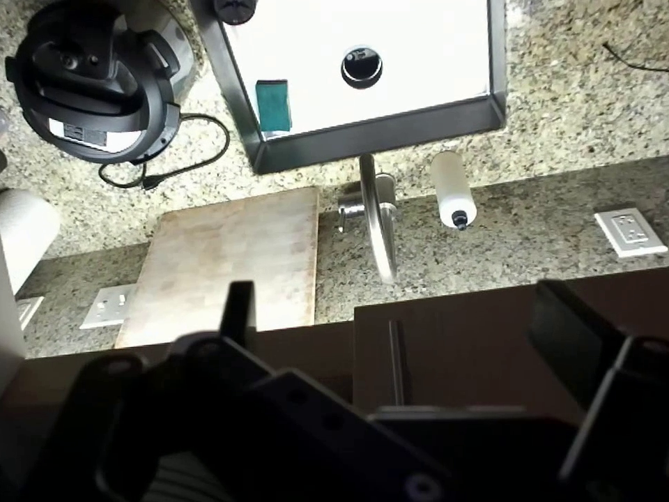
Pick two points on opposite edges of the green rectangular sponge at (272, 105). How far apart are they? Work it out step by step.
Physical size ≈ 11.4 cm
Edge pixels: (270, 80), (276, 131)
Size in the image = √((276 - 270)² + (131 - 80)²) = 51 px
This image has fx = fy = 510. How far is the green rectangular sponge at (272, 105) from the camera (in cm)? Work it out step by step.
Depth = focal length · physical size / size in the image = 510 · 11.4 / 51 = 114.0 cm
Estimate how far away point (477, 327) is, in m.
0.44
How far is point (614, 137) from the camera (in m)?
0.98
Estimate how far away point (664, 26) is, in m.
0.85
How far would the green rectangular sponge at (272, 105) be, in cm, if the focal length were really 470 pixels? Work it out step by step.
Depth = focal length · physical size / size in the image = 470 · 11.4 / 51 = 105.1 cm
